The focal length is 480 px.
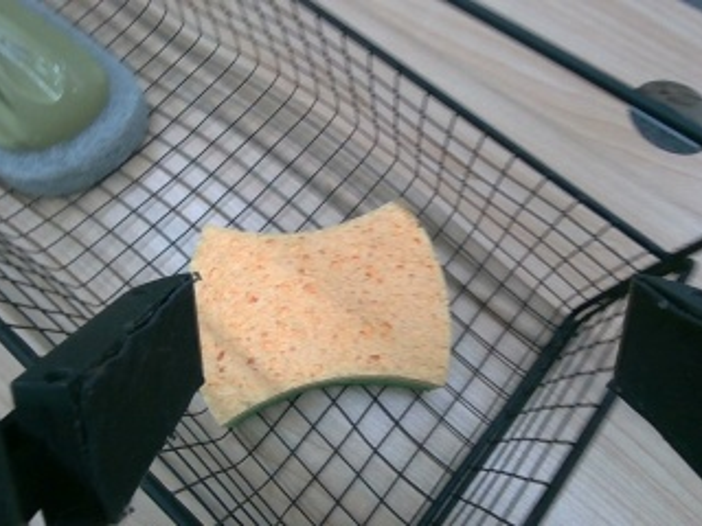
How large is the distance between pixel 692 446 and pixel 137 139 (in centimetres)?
24.1

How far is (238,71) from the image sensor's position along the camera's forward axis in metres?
0.257

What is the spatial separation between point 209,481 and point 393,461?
2.85 inches

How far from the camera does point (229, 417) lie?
0.168 m

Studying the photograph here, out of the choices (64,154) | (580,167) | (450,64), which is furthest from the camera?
(450,64)

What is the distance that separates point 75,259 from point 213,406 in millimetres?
104

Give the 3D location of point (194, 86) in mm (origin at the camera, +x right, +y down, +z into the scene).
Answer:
(-82, -93, 253)

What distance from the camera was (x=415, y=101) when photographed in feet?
0.818

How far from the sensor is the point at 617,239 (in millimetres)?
226

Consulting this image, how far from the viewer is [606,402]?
0.123 meters

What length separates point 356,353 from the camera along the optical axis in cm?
17.6

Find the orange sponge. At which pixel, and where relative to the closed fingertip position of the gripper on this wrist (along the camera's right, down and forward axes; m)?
(327, 305), offset (-0.021, 0.010, 0.070)

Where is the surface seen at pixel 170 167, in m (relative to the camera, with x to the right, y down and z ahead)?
(-0.088, -0.047, 0.236)

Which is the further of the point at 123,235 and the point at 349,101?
the point at 349,101

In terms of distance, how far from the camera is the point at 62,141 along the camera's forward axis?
0.701 feet

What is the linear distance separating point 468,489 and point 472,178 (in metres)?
0.140

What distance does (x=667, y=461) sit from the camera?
18.8cm

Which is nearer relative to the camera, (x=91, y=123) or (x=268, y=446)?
(x=268, y=446)
